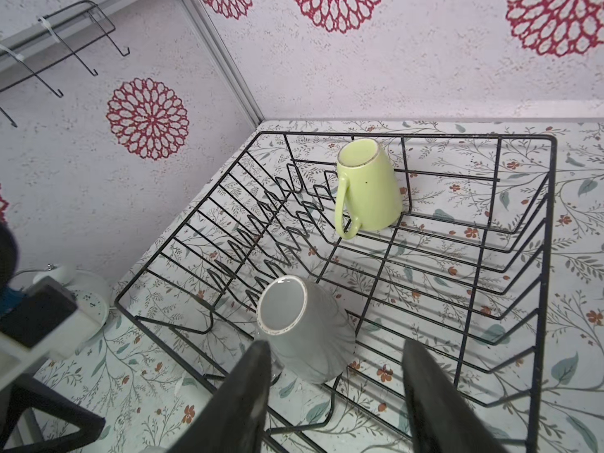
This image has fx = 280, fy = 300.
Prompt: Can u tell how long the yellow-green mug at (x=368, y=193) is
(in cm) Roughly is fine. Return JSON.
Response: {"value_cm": 12}

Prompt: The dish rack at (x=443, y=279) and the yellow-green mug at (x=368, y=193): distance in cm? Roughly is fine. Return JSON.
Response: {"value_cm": 14}

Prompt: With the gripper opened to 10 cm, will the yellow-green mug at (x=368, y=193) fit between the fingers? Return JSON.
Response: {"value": true}

